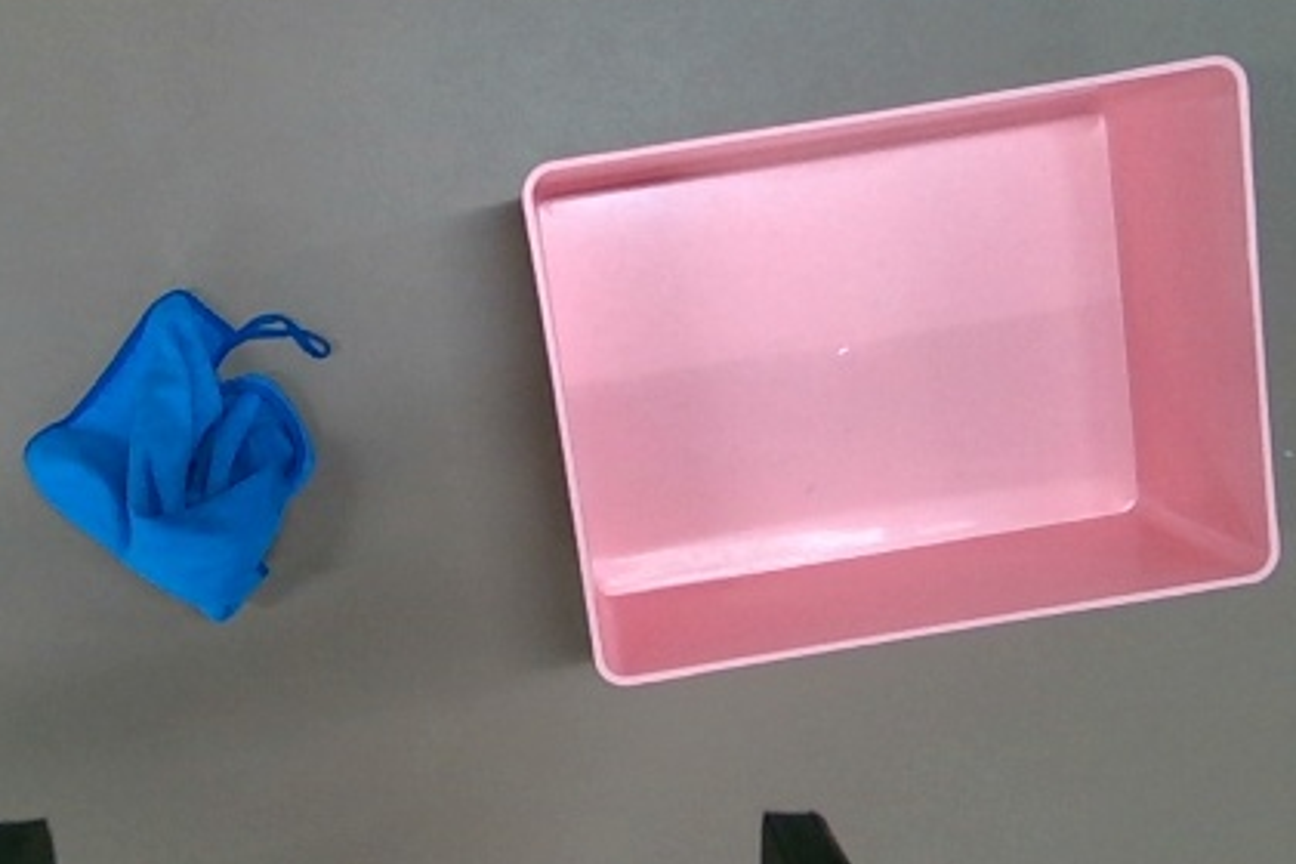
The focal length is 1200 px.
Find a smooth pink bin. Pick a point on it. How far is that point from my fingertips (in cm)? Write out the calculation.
Where the fingertips would meet: at (409, 837), depth ≈ 16.4 cm
Smooth pink bin: at (902, 368), depth ≈ 63.1 cm
Forward = object depth − fingertip depth = 63.1 − 16.4 = 46.7 cm
Right of the fingertips ≈ 23.0 cm
Down from the fingertips ≈ -7.8 cm
Straight-line distance = √(forward² + right² + down²) = √(46.7² + 23.0² + (-7.8)²) = 52.6 cm
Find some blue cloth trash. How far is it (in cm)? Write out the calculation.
Pixel: (177, 461)
Edges: (114, 551), (292, 322)
Size in the image = √((292 − 114)² + (551 − 322)²) = 290 px
Actual size ≈ 14.7 cm
Distance = focal length × actual size / size in the image = 1200 × 14.7 / 290 = 60.8 cm
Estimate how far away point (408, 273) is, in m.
0.623
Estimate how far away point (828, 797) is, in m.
0.667
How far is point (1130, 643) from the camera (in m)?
0.656
